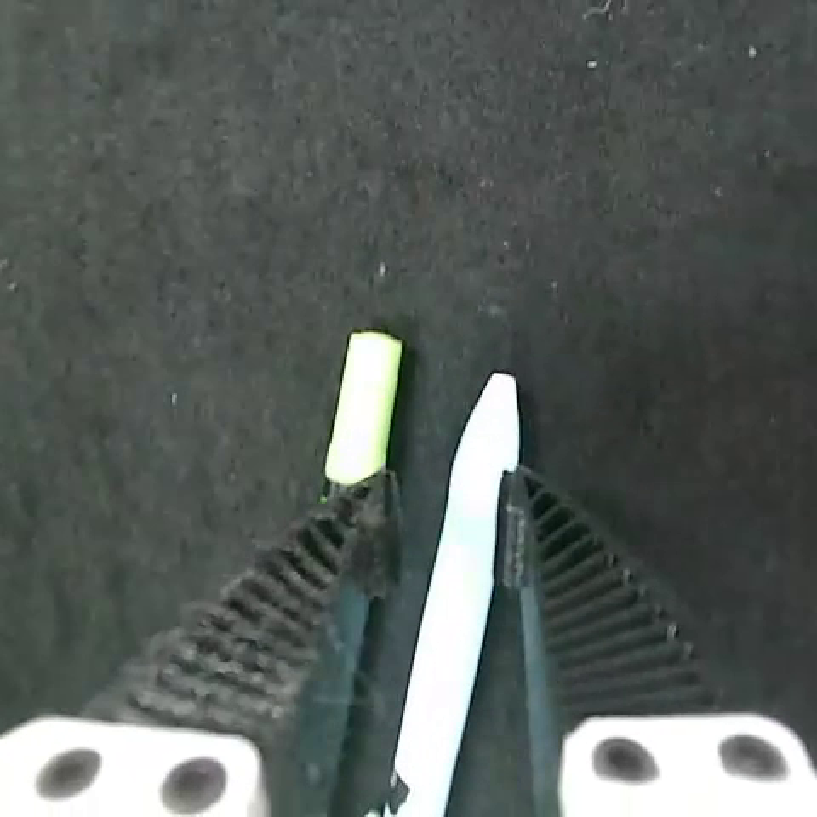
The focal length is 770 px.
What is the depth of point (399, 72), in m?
0.135
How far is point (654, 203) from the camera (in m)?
0.132
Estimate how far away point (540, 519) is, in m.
0.116
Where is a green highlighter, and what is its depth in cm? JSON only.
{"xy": [366, 405], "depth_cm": 13.3}
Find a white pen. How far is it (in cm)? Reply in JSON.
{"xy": [463, 543], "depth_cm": 13.3}
